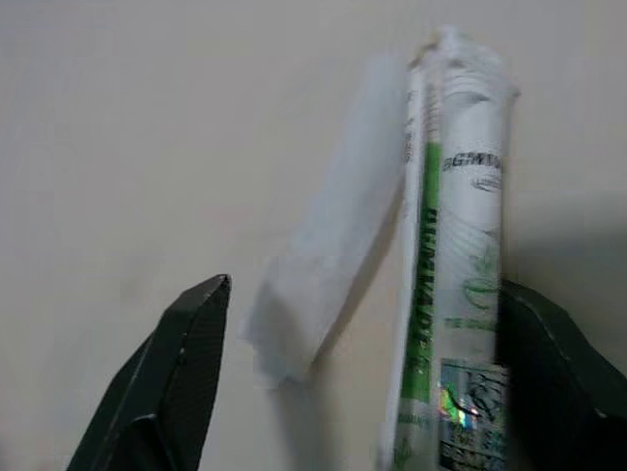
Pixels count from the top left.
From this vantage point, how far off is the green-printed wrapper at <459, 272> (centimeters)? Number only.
8.4

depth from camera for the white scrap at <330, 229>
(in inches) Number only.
4.8

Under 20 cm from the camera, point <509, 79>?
yep

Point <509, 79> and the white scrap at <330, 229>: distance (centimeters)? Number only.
6.1

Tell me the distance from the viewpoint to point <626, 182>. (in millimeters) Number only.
86

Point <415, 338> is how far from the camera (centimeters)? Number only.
8.9

